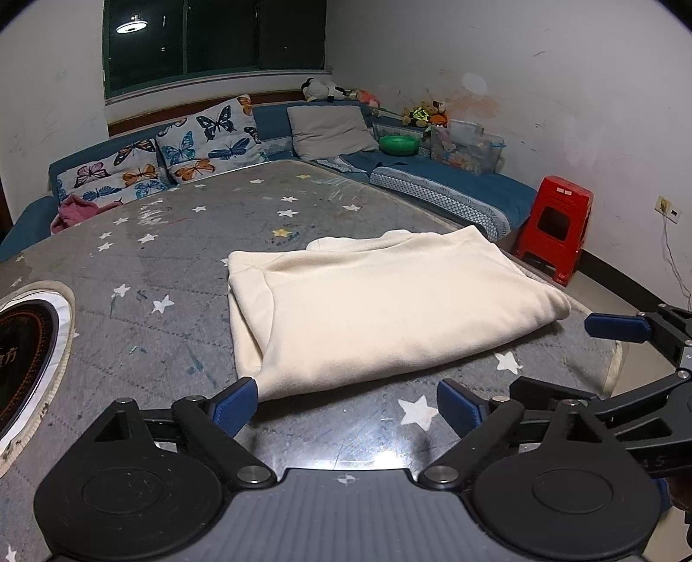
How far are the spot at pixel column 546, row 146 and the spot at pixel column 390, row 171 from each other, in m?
0.99
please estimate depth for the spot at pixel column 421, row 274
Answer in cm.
27
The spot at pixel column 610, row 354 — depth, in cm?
23
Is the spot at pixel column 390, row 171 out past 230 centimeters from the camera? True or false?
False
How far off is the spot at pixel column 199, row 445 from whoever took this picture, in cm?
7
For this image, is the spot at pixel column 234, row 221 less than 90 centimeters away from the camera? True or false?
True
